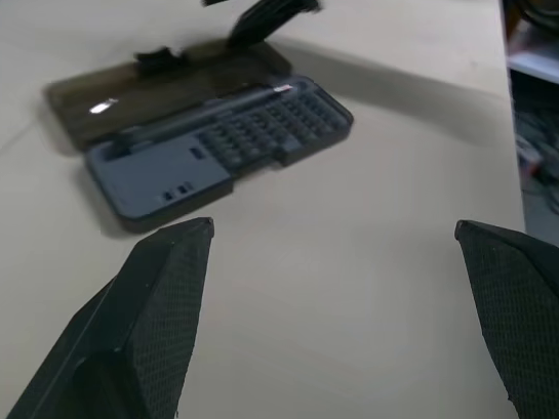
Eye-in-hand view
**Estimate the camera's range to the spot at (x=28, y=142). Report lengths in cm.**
It's about 31.7 centimeters away.

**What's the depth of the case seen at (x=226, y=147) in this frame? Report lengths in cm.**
Looks like 30.1 centimeters.

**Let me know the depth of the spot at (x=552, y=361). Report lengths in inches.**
Depth: 2.6 inches.

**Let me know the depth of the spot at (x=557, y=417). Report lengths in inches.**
Depth: 2.5 inches.

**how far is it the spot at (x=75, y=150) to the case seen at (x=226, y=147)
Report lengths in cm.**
Roughly 11.9 centimeters.

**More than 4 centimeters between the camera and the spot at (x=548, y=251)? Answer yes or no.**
yes

